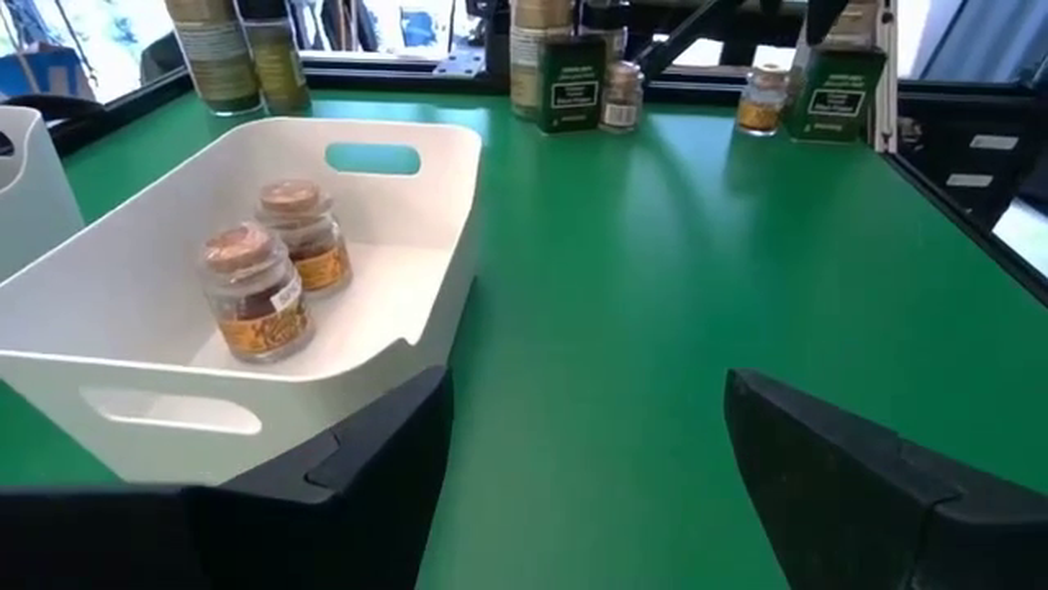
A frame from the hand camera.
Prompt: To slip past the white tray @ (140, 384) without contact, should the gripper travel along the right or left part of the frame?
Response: Right.

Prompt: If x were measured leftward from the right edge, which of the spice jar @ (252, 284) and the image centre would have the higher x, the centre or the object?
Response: The object.

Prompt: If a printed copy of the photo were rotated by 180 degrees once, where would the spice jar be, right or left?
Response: Right.

